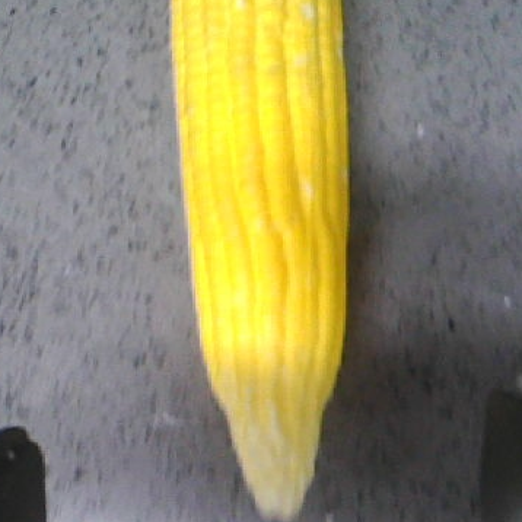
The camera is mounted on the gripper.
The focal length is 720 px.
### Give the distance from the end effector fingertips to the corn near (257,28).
The fingertips are 12.5 centimeters from the corn near (257,28).

